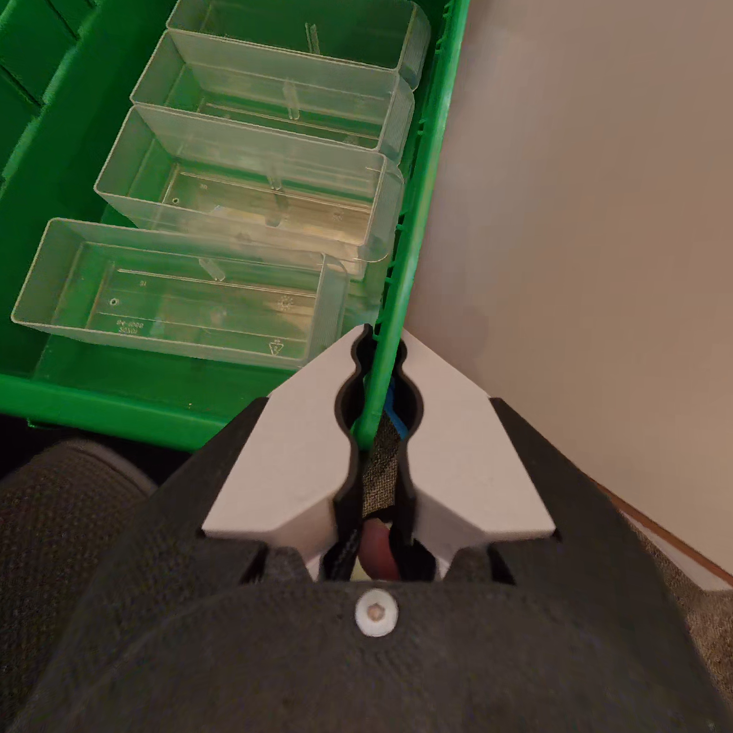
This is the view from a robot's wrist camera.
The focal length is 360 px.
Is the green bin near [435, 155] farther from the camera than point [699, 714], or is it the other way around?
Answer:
the green bin near [435, 155]
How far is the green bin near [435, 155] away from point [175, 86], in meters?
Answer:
0.204 m
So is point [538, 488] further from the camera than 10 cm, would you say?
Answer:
nope
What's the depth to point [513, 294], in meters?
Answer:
0.231 m
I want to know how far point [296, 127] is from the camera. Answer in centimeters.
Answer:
24.0 cm
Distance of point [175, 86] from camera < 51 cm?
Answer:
yep
